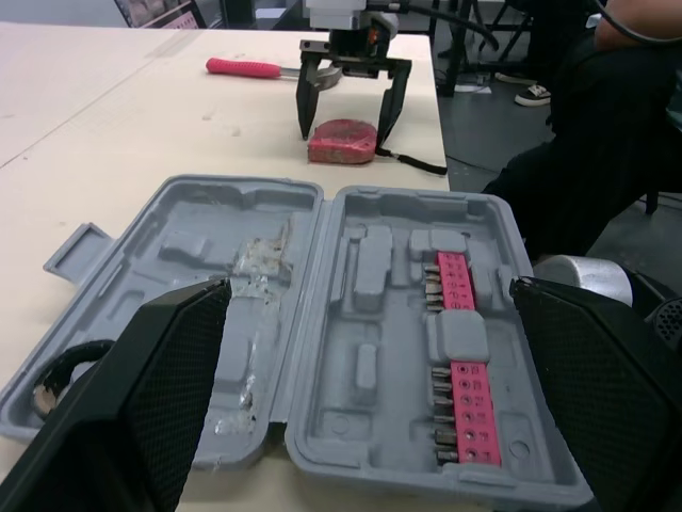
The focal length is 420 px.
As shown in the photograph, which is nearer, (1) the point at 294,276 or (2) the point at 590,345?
(2) the point at 590,345

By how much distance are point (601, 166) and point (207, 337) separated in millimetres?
921

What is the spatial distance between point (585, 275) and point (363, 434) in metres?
0.227

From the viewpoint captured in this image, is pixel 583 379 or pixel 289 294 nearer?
pixel 583 379

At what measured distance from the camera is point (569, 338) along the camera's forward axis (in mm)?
77

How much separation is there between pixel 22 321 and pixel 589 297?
283 mm

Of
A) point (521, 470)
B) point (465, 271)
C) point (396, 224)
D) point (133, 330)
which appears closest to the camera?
point (133, 330)

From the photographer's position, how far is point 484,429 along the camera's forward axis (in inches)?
6.64

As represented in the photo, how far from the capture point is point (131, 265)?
9.98 inches

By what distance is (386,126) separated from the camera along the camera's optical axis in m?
0.375

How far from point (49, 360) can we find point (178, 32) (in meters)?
0.682

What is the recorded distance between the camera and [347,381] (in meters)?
0.197

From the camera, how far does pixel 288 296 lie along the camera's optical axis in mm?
234

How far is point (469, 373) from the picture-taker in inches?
7.42

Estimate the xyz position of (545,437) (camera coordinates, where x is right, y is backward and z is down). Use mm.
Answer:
(86, -174, 75)

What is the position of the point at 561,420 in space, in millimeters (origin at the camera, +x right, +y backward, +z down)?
(43, -80, 31)

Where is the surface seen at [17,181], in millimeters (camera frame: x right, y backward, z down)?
(-276, -352, -66)

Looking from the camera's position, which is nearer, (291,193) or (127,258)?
(127,258)

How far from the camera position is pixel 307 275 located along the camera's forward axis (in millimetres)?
242

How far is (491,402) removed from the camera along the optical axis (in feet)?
0.580

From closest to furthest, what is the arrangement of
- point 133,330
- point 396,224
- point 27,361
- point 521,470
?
point 133,330, point 521,470, point 27,361, point 396,224

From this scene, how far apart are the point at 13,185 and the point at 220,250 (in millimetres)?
224

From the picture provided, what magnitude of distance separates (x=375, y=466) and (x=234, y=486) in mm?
59
